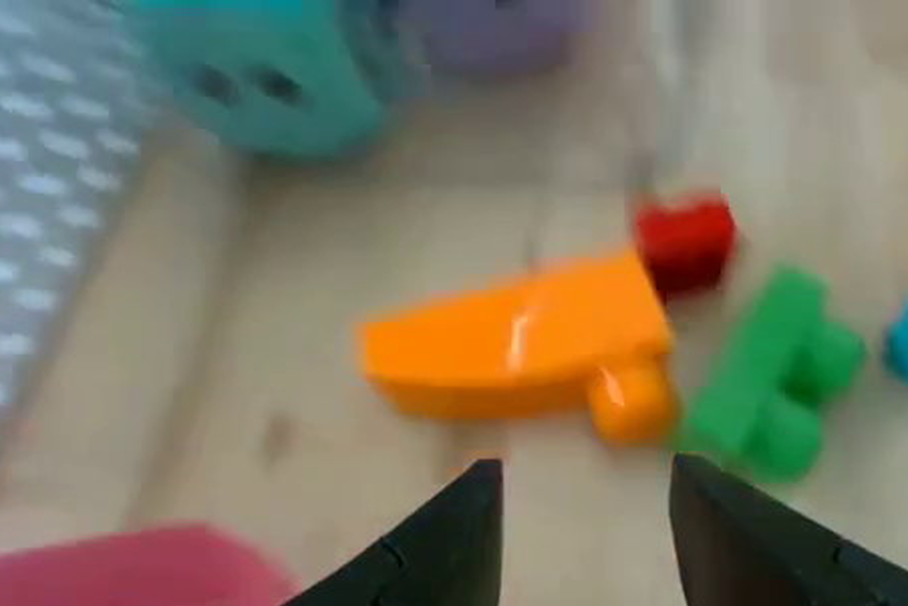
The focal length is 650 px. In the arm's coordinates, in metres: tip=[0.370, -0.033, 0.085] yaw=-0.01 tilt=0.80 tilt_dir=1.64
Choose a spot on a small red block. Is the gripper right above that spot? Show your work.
Small red block: pixel (685, 238)
Spot straight below the gripper: (596, 574)
Gap right in the image ~ 0.034 m
Gap up in the image ~ 0.100 m
Image right, in the arm's axes = (cos(yaw), sin(yaw)) = (cos(-0.01), sin(-0.01)) = (1.000, -0.010)
Image up, in the arm's axes = (-sin(yaw), cos(yaw)) = (0.010, 1.000)
Move = gap right * image right + gap up * image up = 0.034 * (1.000, -0.010) + 0.100 * (0.010, 1.000) = (0.035, 0.100) m
New position = tip + move = (0.370, -0.033) + (0.035, 0.100) = (0.405, 0.067) m
Distance to move = sqrt(0.035**2 + 0.100**2) = 0.106 m
Lined up (within 0.02 m)? 0.106 >= 0.02, so no
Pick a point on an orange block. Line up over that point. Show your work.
Orange block: pixel (518, 353)
Spot straight below the gripper: (596, 574)
Gap right in the image ~ -0.021 m
Gap up in the image ~ 0.062 m
Image right, in the arm's axes = (cos(yaw), sin(yaw)) = (cos(-0.01), sin(-0.01)) = (1.000, -0.010)
Image up, in the arm's axes = (-sin(yaw), cos(yaw)) = (0.010, 1.000)
Move = gap right * image right + gap up * image up = -0.021 * (1.000, -0.010) + 0.062 * (0.010, 1.000) = (-0.020, 0.062) m
New position = tip + move = (0.370, -0.033) + (-0.020, 0.062) = (0.350, 0.029) m
Distance to move = sqrt((-0.020)**2 + 0.062**2) = 0.065 m
Lined up before the move (within 0.02 m)? 0.065 >= 0.02, so no
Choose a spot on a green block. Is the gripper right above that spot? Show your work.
Green block: pixel (768, 373)
Spot straight below the gripper: (596, 574)
Gap right in the image ~ 0.052 m
Gap up in the image ~ 0.052 m
Image right, in the arm's axes = (cos(yaw), sin(yaw)) = (cos(-0.01), sin(-0.01)) = (1.000, -0.010)
Image up, in the arm's axes = (-sin(yaw), cos(yaw)) = (0.010, 1.000)
Move = gap right * image right + gap up * image up = 0.052 * (1.000, -0.010) + 0.052 * (0.010, 1.000) = (0.053, 0.051) m
New position = tip + move = (0.370, -0.033) + (0.053, 0.051) = (0.423, 0.018) m
Distance to move = sqrt(0.053**2 + 0.051**2) = 0.074 m
Lined up (within 0.02 m)? 0.074 >= 0.02, so no
